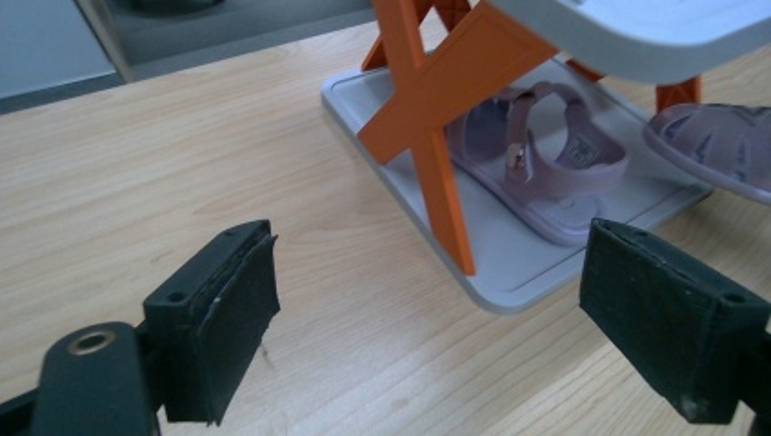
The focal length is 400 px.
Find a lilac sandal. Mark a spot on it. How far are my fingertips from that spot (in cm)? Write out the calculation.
Where the fingertips would meet: at (419, 244), depth ~ 11.4 cm
Lilac sandal: at (548, 188), depth ~ 24.4 cm
Forward = object depth - fingertip depth = 24.4 - 11.4 = 13.0 cm
Right of the fingertips ~ 9.1 cm
Down from the fingertips ~ -2.6 cm
Distance = sqrt(forward**2 + right**2 + down**2) = sqrt(13.0**2 + 9.1**2 + (-2.6)**2) = 16.1 cm
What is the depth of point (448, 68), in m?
0.179
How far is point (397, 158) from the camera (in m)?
0.301
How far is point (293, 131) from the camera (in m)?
0.330
